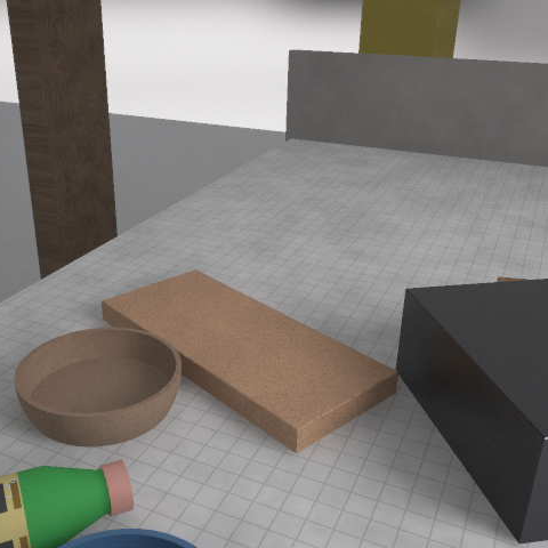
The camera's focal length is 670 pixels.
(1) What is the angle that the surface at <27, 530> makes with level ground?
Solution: 71 deg
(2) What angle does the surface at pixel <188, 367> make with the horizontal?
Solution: 89 deg
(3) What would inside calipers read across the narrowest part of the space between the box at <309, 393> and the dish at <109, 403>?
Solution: 0.8 centimeters
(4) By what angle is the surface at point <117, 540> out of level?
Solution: 87 deg
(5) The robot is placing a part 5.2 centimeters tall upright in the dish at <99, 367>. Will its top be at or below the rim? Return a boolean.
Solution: false
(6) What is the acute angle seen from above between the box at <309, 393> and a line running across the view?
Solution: 46 deg
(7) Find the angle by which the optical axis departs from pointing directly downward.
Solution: 66 deg
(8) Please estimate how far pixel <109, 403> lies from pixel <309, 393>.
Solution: 14.9 centimeters
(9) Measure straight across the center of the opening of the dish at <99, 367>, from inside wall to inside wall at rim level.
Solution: 11.5 centimeters
